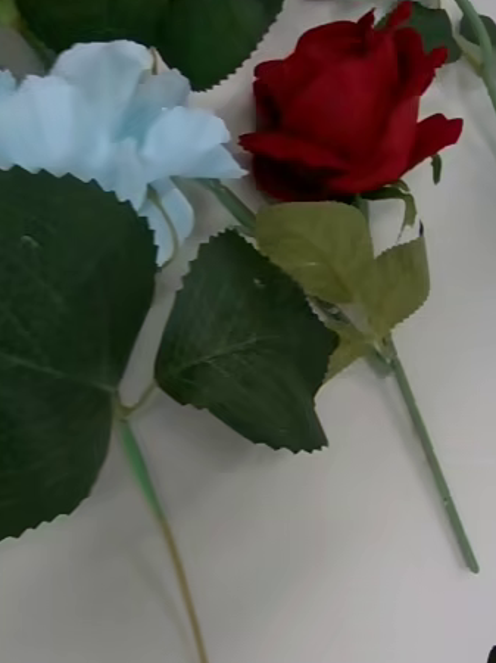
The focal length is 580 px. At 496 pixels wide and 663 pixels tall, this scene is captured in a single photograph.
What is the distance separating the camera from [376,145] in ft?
0.73

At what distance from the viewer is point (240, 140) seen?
0.755ft

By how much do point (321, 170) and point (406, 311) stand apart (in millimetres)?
85

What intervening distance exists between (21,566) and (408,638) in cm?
23.6

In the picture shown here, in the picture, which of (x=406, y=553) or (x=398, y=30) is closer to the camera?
(x=398, y=30)

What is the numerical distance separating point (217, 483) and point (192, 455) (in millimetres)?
19

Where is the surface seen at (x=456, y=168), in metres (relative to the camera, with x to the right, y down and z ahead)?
(0.116, -0.090, 0.332)

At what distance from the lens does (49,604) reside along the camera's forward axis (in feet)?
0.71

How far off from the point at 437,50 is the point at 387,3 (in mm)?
89

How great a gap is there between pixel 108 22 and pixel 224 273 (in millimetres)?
85

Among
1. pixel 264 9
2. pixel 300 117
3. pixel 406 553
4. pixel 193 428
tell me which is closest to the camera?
pixel 264 9

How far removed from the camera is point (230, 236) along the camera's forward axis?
0.712 ft

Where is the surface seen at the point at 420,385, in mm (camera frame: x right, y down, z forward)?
(96, 31, 325)

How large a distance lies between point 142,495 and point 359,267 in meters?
0.14

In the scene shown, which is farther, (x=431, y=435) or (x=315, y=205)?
(x=431, y=435)

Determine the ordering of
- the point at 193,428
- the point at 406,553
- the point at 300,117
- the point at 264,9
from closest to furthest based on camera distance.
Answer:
the point at 264,9, the point at 300,117, the point at 193,428, the point at 406,553

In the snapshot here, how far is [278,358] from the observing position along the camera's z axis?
207 millimetres

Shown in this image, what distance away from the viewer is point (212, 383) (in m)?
0.20

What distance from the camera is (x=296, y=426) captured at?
0.679 feet

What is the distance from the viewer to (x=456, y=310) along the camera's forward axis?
1.106ft

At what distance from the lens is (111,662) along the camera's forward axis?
0.23m

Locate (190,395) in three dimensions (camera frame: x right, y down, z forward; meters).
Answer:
(-0.020, 0.022, 0.197)

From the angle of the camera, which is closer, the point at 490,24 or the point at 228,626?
the point at 228,626
